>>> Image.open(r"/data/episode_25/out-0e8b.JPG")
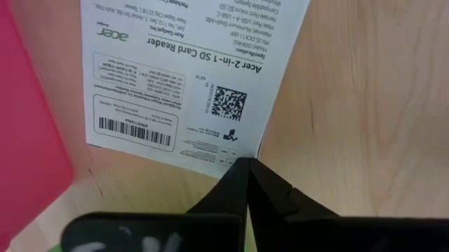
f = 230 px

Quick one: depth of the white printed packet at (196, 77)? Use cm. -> Around 9.5cm
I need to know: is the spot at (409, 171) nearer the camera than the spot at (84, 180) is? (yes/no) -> Yes
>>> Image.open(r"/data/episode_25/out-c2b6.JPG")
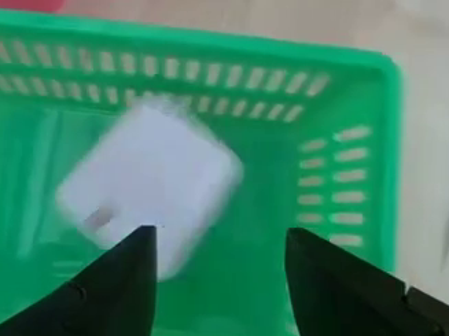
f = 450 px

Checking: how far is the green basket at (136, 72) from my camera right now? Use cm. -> Around 14.5cm
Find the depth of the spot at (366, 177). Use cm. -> Around 14.3cm
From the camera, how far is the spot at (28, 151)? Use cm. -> Around 17.1cm
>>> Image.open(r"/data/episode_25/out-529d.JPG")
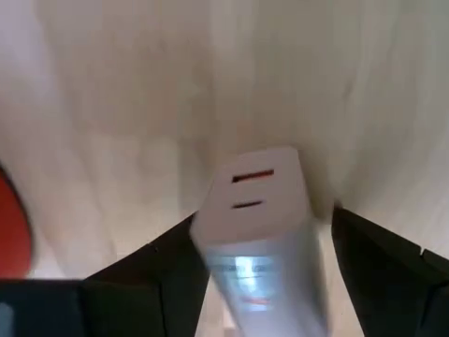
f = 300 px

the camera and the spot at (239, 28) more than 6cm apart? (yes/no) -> Yes
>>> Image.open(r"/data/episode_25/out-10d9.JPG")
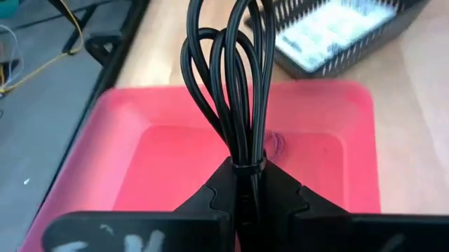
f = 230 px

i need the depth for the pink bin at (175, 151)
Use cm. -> Around 25.7cm
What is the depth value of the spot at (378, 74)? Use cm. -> Around 22.1cm
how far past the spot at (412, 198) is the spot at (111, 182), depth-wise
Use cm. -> Around 7.5cm
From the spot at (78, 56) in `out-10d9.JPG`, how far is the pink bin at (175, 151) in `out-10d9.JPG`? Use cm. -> Around 242.3cm
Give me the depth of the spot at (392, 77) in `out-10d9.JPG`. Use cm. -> Around 21.4cm
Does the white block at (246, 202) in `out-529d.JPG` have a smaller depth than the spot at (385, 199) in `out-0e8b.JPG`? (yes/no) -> Yes
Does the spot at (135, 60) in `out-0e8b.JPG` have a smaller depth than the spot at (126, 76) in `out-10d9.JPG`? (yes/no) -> Yes
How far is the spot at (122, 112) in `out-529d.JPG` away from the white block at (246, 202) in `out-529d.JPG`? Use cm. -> Around 4.8cm
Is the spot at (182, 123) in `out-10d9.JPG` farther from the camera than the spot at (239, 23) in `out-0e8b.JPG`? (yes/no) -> Yes
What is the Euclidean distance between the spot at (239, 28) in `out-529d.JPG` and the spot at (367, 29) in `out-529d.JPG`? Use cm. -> Around 3.2cm
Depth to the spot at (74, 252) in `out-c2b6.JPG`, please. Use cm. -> Around 16.9cm
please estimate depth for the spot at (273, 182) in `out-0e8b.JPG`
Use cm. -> Around 7.7cm
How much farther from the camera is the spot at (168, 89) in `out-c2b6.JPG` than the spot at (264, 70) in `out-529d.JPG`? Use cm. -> 7.5cm
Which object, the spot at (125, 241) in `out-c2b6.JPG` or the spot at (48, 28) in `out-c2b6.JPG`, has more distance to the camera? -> The spot at (48, 28) in `out-c2b6.JPG`
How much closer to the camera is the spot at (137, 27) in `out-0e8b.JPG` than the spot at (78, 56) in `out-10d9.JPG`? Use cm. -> 204.8cm
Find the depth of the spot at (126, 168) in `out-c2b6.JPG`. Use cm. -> Around 14.5cm
